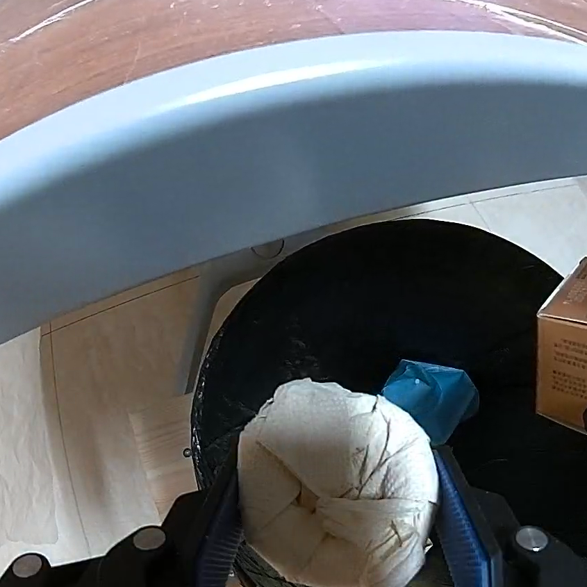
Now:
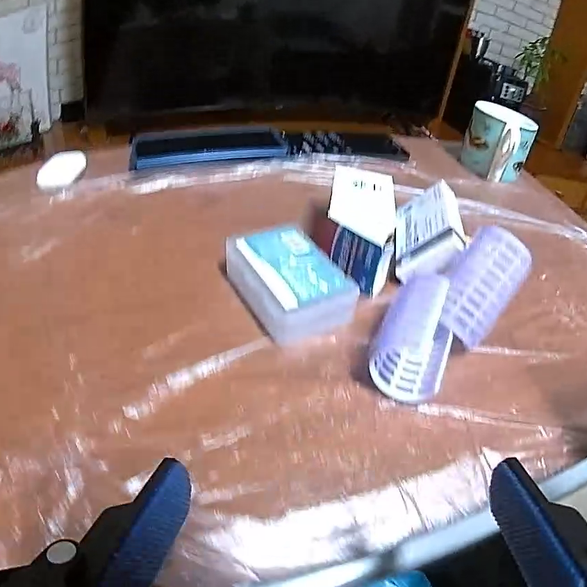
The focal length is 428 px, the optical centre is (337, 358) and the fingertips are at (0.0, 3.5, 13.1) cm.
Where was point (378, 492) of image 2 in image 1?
[314, 39]
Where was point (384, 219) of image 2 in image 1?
out of view
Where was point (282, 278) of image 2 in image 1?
out of view
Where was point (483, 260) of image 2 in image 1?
out of view
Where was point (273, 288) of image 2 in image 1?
out of view
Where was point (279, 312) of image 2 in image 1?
out of view
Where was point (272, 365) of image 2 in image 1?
out of view
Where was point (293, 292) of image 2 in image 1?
out of view
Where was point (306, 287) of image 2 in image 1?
out of view
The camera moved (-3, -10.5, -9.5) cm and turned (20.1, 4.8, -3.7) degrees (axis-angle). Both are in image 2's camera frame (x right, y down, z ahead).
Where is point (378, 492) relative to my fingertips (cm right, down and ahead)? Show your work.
Match in image 1: (314, 39)
Lens distortion: too large to triangulate
Depth by eye ≈ 19.6 cm
Right of the camera ≈ 1.9 cm
Down from the camera ≈ 6.4 cm
Offset = (right, down, depth) - fingertips = (1.9, 6.4, 19.6) - (0.0, 3.5, 13.1) = (1.9, 2.9, 6.5) cm
Is that point where the fingertips would close? no
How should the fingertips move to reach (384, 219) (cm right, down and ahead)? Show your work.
Match in image 1: out of view, so can't triangulate
Depth by eye ≈ 27.2 cm
Right of the camera ≈ 3.1 cm
Down from the camera ≈ -9.2 cm
Offset = (right, down, depth) - fingertips = (3.1, -9.2, 27.2) - (0.0, 3.5, 13.1) = (3.1, -12.7, 14.1) cm
Is that point where the fingertips would close? no
